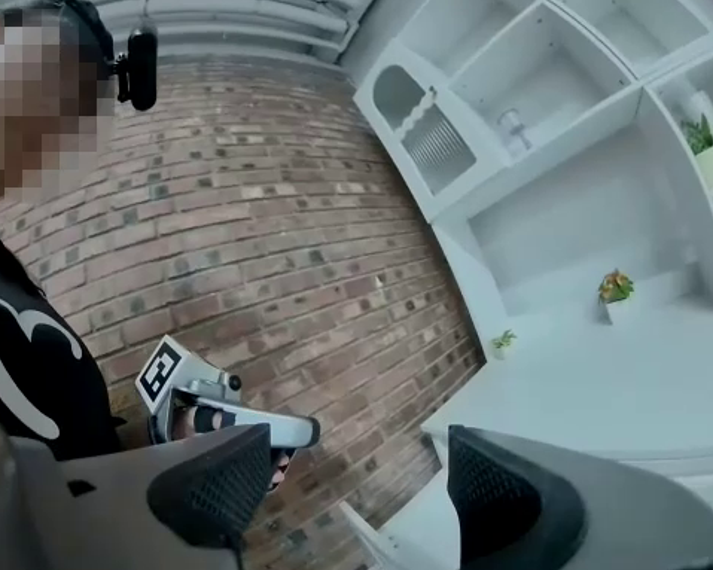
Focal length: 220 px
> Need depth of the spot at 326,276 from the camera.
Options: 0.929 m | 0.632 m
0.632 m
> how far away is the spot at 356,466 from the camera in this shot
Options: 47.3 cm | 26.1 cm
47.3 cm
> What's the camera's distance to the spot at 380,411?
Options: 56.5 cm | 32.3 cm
56.5 cm
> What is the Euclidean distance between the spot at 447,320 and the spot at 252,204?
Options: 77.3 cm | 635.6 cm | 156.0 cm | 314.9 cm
77.3 cm
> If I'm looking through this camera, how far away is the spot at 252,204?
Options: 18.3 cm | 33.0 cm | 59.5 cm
59.5 cm
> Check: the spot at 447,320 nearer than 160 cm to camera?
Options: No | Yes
Yes
